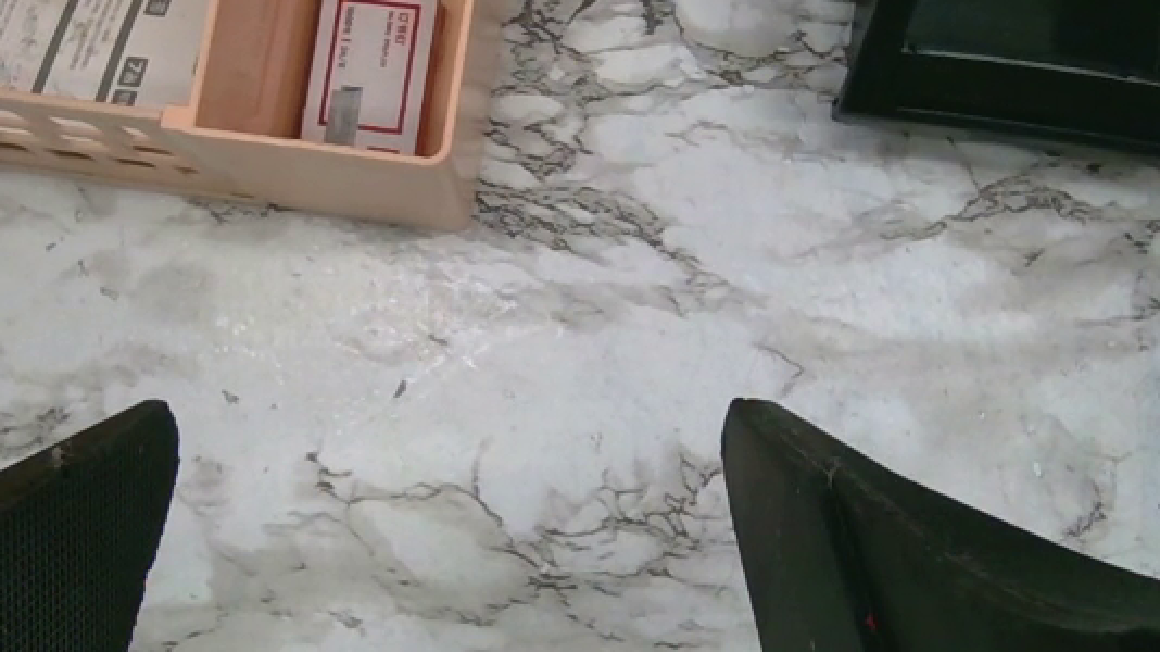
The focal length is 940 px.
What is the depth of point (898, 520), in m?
0.093
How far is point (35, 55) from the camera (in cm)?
29.3
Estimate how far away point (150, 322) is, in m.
0.309
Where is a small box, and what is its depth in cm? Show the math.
Pixel: (374, 42)
Opposite edges: (313, 56), (429, 75)
Span in the image = sqrt((429 - 313)^2 + (75 - 56)^2) = 118 px
Actual span: about 3.8 cm
Distance = focal length * actual span / span in the image = 940 * 3.8 / 118 = 30.3 cm
